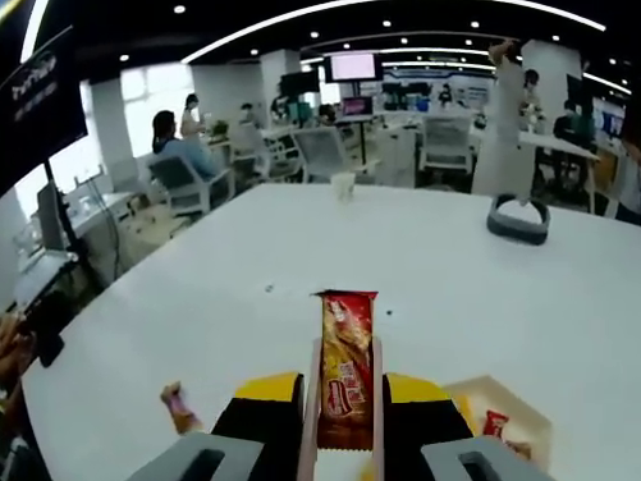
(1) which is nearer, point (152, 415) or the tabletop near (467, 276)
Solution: point (152, 415)
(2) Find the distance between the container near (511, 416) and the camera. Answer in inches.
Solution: 8.0 in
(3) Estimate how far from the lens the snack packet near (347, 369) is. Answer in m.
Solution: 0.110 m
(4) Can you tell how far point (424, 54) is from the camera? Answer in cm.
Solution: 474.5 cm
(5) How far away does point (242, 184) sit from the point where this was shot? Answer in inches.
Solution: 91.8 in
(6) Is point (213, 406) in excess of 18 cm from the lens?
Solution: yep
